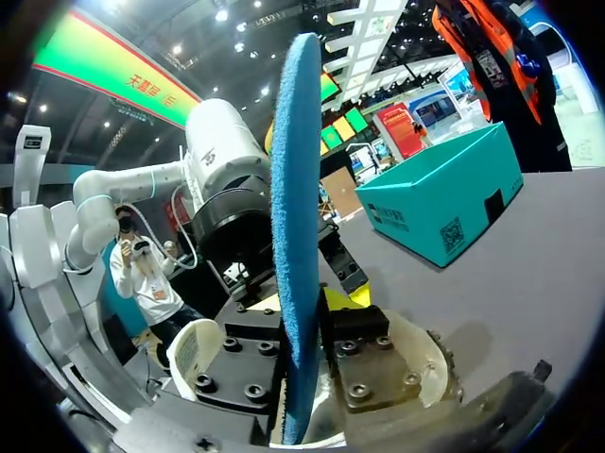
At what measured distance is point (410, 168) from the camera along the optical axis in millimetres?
580

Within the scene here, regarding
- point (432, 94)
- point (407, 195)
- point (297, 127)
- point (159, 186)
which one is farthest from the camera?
point (432, 94)

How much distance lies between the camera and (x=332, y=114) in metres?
7.23

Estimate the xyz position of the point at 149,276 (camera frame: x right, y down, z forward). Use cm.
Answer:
(-109.0, 40.9, 103.2)

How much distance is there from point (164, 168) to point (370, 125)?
26.054 ft

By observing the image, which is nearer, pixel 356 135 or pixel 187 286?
pixel 187 286

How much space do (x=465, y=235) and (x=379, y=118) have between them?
7.70 meters

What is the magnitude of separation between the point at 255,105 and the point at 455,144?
7548 mm

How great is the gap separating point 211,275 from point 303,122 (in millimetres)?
2238

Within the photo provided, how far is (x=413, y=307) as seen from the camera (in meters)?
0.22

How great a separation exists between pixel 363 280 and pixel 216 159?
19.7 centimetres

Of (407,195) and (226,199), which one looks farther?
(407,195)

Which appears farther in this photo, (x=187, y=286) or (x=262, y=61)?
(x=262, y=61)

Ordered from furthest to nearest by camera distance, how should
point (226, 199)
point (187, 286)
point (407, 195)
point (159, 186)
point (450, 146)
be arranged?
1. point (187, 286)
2. point (159, 186)
3. point (450, 146)
4. point (407, 195)
5. point (226, 199)

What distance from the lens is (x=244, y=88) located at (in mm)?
5530

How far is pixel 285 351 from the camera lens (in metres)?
0.07

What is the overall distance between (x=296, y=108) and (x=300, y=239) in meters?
0.05

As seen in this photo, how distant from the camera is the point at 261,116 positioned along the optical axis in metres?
6.97

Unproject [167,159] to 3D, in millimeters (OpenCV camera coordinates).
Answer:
(-5016, -2103, 5749)

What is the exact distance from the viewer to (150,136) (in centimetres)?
465.7

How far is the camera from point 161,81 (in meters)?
3.37

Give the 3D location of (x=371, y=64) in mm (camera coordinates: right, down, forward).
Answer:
(2619, -6258, 6149)

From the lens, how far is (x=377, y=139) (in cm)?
691.8
